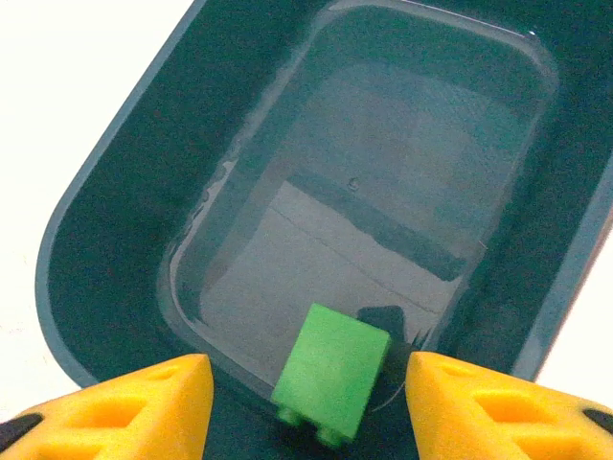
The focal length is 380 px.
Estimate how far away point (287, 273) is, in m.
0.183
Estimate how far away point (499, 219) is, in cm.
17.2
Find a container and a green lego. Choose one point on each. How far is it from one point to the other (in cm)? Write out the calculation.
Container: pixel (115, 211), depth ≈ 15.6 cm
Green lego: pixel (332, 372), depth ≈ 13.7 cm
Offset in the image plane ≈ 10.7 cm
Depth offset = 15.6 - 13.7 = 1.9 cm
Distance = sqrt(offset in the image plane^2 + depth offset^2) = sqrt(10.7^2 + 1.9^2) = 10.9 cm
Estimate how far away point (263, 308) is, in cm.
18.1
